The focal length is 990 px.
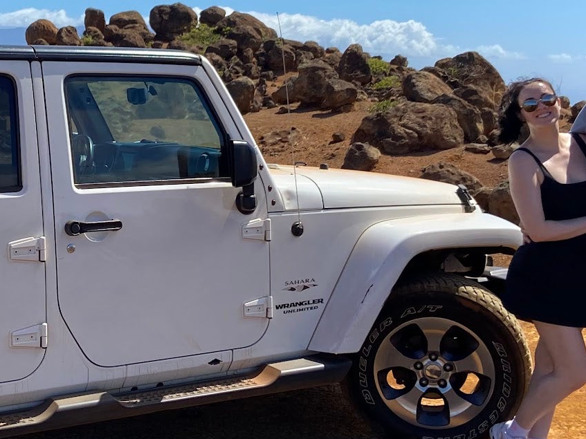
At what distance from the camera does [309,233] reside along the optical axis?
15.6 feet

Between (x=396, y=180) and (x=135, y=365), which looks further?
(x=396, y=180)

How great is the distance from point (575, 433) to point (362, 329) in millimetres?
1700

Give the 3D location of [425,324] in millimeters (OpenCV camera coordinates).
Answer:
(642, 517, 5133)

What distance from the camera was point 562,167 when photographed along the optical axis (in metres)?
4.66

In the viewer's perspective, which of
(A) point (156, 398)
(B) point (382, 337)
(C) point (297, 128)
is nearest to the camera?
(A) point (156, 398)

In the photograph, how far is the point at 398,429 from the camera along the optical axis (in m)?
5.09

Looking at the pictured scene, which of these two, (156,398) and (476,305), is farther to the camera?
(476,305)

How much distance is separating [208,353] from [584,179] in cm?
184

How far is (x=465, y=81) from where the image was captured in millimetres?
25205

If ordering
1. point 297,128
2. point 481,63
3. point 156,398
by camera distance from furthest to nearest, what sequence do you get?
point 481,63 > point 297,128 > point 156,398

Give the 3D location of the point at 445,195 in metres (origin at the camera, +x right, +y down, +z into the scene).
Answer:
(0.78, -0.13, 5.36)

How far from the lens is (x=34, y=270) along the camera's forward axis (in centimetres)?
394

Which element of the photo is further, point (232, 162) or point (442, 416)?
point (442, 416)

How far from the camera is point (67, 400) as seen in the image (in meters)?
4.06

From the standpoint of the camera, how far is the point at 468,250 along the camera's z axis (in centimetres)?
535

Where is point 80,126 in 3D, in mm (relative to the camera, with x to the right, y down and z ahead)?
(-911, -398, 4156)

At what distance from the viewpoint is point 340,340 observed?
481 centimetres

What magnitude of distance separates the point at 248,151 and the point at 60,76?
2.87 feet

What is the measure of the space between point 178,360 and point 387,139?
1532cm

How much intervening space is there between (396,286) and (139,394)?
1493mm

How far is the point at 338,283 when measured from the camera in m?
4.88

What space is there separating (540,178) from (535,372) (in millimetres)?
997
